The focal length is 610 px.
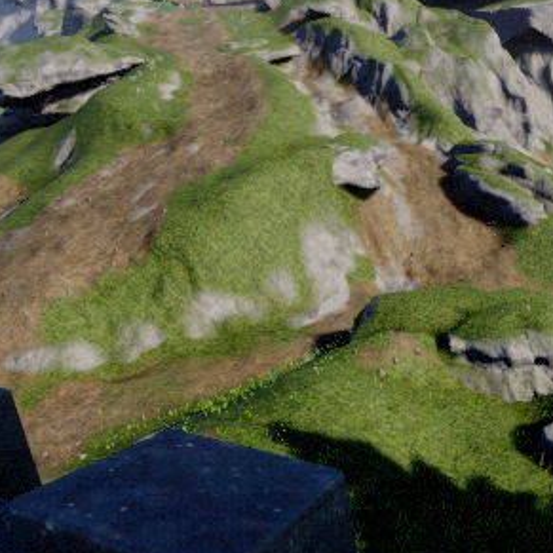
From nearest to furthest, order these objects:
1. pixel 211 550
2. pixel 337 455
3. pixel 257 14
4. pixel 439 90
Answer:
1. pixel 211 550
2. pixel 337 455
3. pixel 439 90
4. pixel 257 14

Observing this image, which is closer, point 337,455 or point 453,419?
point 337,455

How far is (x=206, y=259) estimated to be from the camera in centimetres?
3231

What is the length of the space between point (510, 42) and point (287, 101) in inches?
1357

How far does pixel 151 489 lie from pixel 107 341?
27.6m

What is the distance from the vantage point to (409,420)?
68.7ft

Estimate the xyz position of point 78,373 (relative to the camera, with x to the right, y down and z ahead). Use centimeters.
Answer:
(-862, 398, 2863)

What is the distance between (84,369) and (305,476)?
26582mm

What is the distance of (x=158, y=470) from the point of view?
3.88 meters

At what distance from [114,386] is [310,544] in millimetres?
25504

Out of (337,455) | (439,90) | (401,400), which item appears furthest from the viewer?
(439,90)

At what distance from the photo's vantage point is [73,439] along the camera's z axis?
975 inches

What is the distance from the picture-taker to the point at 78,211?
37.1 metres

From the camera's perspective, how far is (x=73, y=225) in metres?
36.0

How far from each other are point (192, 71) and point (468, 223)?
93.6 ft

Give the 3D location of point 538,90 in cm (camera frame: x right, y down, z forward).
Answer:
(2890, -2055, 6271)

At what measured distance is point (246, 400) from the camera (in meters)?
21.8

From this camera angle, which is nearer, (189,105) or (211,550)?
(211,550)

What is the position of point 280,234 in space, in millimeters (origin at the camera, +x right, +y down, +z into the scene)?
(261, -2514, 33919)

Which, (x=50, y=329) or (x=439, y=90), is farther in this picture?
(x=439, y=90)

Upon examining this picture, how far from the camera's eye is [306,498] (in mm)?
3560

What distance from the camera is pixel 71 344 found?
96.6ft

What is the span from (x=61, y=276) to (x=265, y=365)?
11.4m
